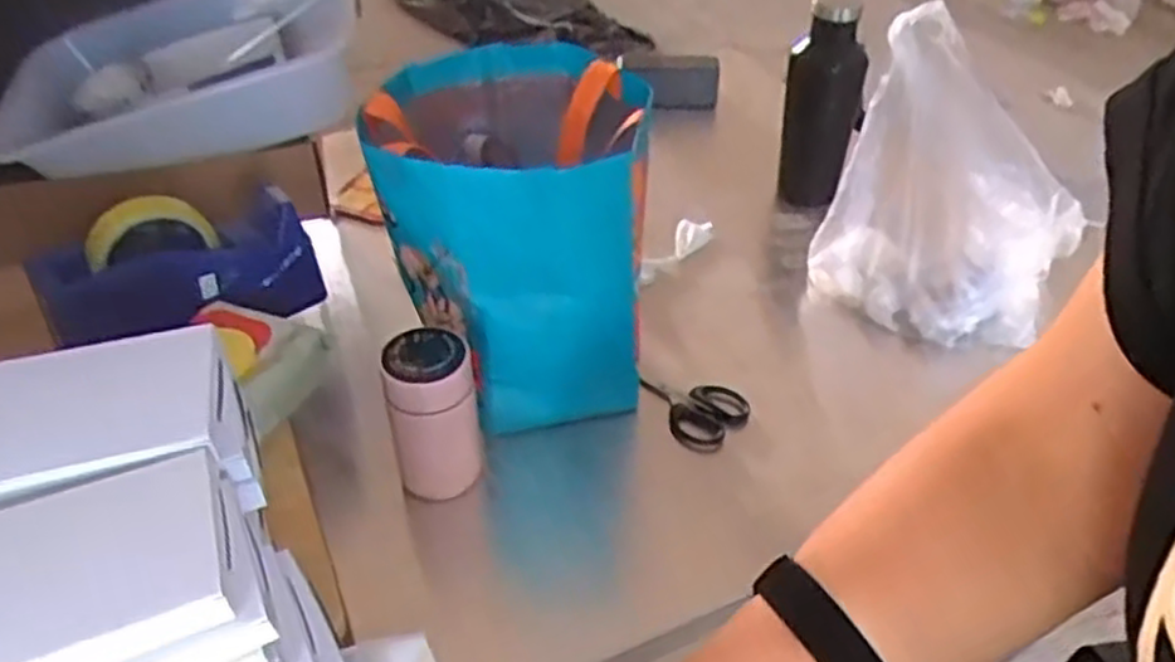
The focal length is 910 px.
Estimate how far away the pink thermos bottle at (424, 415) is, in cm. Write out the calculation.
Edges: (418, 327), (442, 501)
Physical size ≈ 12.9 cm
Apparent size = √((442 − 418)² + (501 − 327)²) = 176 px
Distance = focal length × physical size / apparent size = 910 × 12.9 / 176 = 66.7 cm
